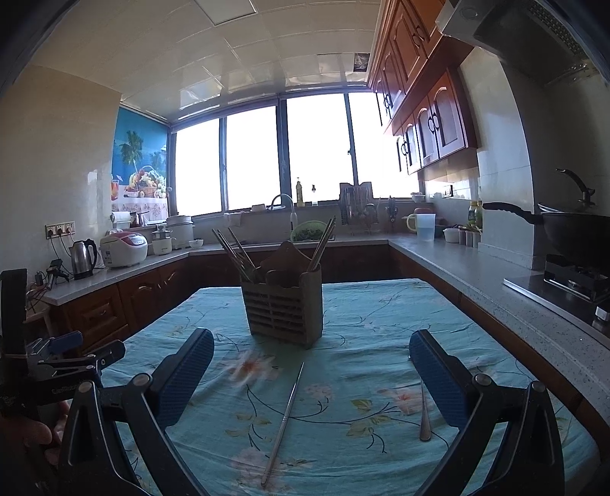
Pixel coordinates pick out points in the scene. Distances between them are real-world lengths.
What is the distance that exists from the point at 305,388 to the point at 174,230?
1.958 meters

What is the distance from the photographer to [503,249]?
2.215 feet

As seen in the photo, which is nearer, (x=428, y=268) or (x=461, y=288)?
(x=461, y=288)

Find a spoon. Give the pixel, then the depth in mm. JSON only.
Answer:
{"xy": [423, 416], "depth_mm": 211}

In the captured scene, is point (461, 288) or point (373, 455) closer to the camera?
point (373, 455)

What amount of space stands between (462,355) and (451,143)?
1.034m

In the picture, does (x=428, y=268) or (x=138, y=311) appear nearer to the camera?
(x=428, y=268)

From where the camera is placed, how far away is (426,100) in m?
1.021

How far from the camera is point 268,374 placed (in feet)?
1.103

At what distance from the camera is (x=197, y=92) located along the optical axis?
1622 mm

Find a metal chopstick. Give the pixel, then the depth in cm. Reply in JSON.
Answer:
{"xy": [284, 422], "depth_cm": 23.2}

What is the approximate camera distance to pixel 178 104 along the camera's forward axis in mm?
1754

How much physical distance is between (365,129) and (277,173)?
972 millimetres

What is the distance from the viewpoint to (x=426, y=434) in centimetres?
18.3

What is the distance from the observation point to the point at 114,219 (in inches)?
53.09

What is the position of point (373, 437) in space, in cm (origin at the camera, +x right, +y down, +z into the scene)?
(7.0, 19.4, 19.9)

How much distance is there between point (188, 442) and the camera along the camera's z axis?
18.5 centimetres

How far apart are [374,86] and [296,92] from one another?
794 millimetres

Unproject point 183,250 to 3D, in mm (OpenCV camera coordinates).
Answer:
(-1002, -84, 1662)
